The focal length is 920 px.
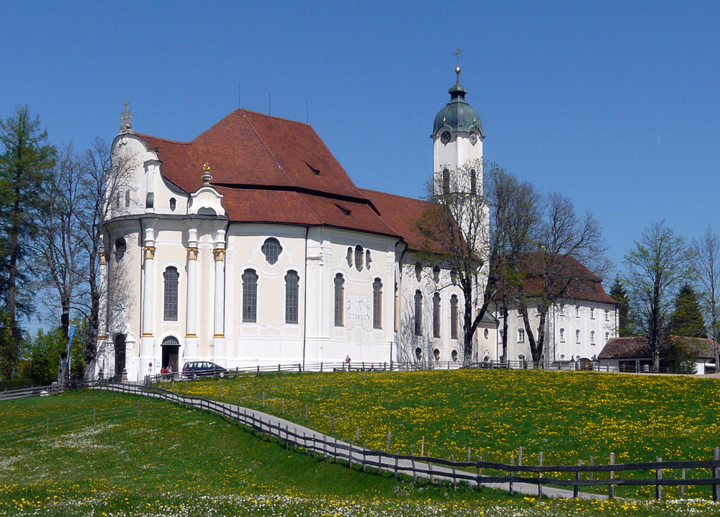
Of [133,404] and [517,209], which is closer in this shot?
[133,404]

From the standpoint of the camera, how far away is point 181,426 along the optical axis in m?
37.1

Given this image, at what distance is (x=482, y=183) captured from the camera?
69.2 m

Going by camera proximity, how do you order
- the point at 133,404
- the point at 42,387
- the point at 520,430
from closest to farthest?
the point at 520,430 < the point at 133,404 < the point at 42,387

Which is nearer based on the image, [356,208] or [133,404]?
[133,404]

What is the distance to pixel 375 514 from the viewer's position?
1980 centimetres

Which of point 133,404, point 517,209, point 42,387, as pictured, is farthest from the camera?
point 517,209

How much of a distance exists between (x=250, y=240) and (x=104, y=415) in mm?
21113

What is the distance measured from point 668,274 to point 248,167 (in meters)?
34.6

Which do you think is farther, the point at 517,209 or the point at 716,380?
the point at 517,209

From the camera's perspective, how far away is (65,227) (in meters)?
56.6

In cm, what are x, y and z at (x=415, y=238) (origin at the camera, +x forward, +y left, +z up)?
(7362, -440, 158)

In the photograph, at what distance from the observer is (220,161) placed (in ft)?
209

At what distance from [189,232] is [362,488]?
35.8 meters

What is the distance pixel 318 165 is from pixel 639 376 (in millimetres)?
27232

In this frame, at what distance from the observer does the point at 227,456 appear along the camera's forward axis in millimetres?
31922

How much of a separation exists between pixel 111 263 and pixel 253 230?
9.85m

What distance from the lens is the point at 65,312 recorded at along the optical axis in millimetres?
59094

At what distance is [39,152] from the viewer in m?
65.6

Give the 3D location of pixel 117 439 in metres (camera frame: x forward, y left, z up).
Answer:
(35.81, 9.44, -7.03)

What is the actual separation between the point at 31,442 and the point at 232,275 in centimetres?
2421

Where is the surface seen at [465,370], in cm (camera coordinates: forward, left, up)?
(5797, -663, -704)

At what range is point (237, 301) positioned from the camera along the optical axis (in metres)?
59.2
